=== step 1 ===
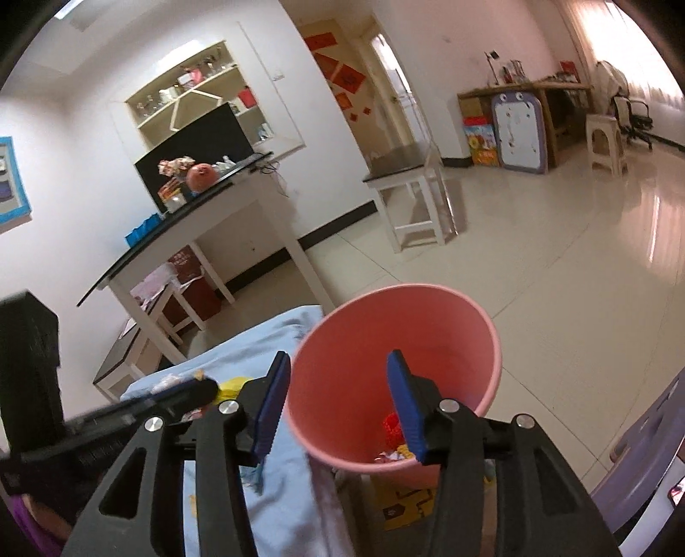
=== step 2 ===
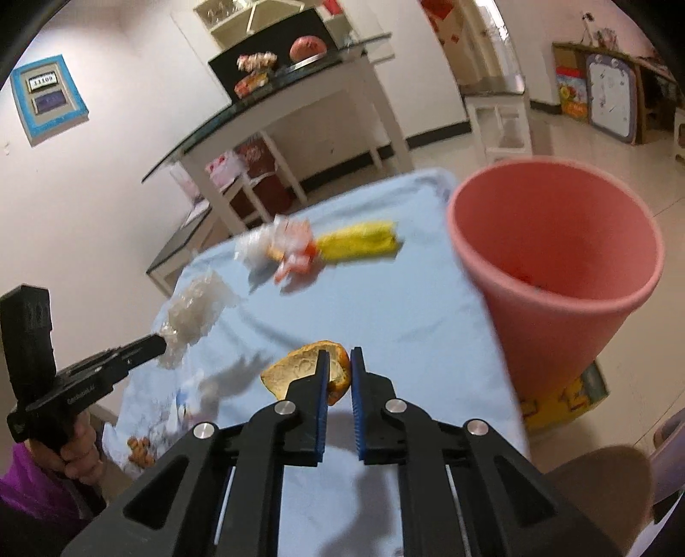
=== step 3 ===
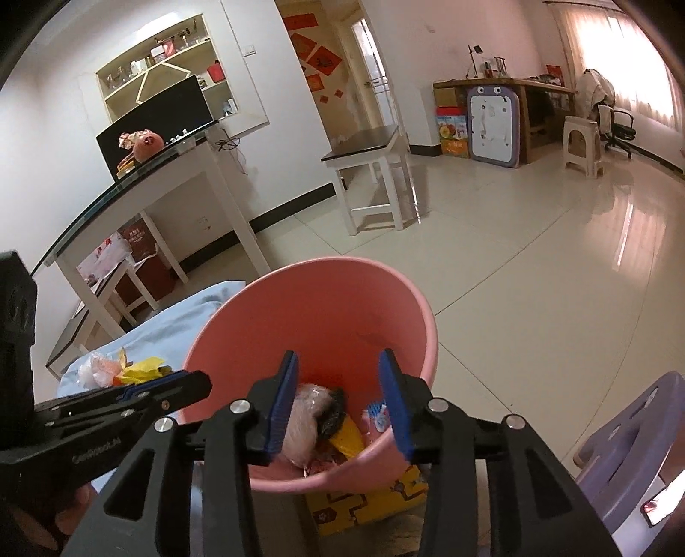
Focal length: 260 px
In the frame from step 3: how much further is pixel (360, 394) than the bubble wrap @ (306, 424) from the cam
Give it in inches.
4.2

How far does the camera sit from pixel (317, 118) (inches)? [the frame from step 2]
61.6

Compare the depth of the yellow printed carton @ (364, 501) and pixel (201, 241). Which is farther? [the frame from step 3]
pixel (201, 241)

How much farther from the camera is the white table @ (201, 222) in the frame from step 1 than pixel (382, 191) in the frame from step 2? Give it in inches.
13.3

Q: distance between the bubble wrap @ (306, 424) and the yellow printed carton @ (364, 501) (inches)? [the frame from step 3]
6.0

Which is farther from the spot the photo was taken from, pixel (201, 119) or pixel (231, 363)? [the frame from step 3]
pixel (201, 119)

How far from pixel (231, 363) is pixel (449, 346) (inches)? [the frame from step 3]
26.0

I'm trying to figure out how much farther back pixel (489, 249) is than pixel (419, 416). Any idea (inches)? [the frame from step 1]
41.6

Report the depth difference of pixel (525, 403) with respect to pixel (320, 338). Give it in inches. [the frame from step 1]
8.6

